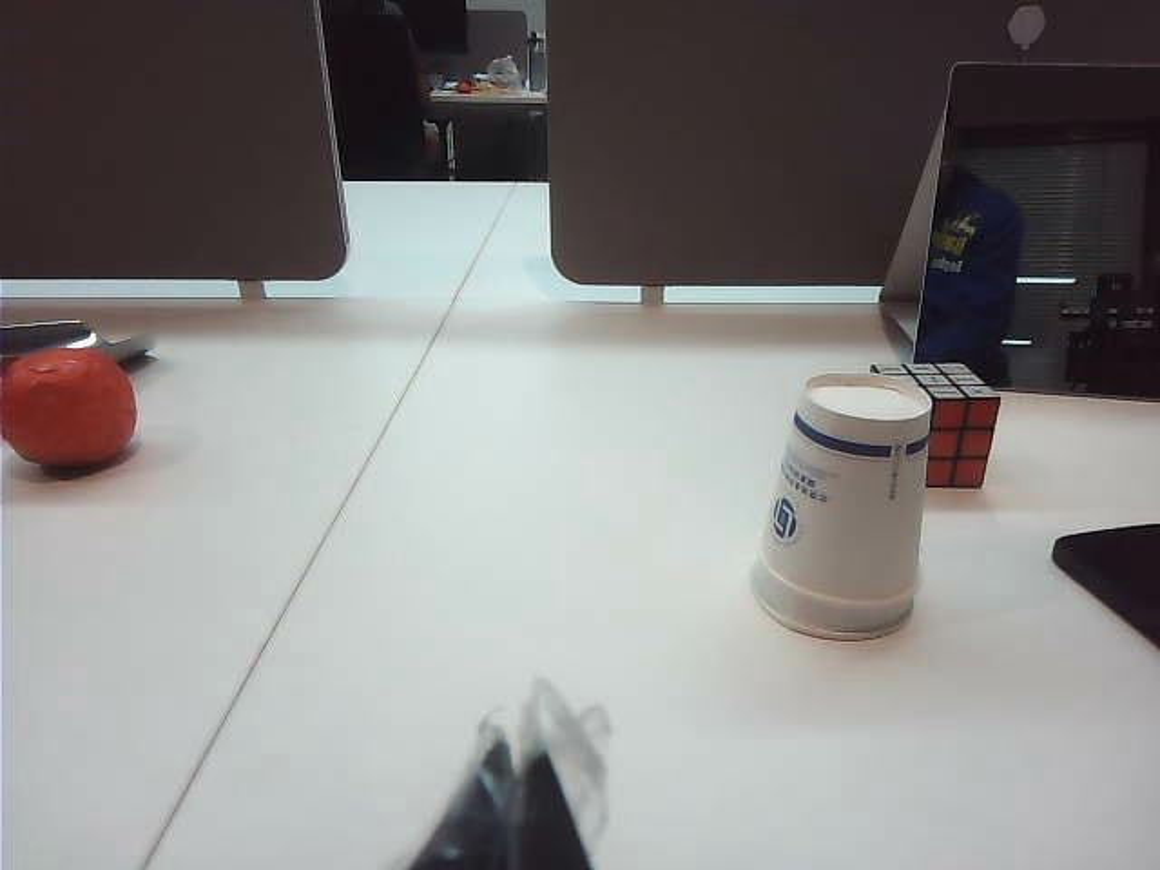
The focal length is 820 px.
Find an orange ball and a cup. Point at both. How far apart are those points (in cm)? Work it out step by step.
Orange ball: pixel (67, 405), depth ≈ 46.6 cm
Cup: pixel (841, 504), depth ≈ 34.2 cm
Gap across the image ≈ 40.2 cm
Depth gap = 46.6 - 34.2 = 12.4 cm
Straight-line distance = √(gap across the image² + depth gap²) = √(40.2² + 12.4²) = 42.1 cm
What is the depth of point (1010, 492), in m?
0.48
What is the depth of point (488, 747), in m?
0.31
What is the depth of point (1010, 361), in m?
0.62
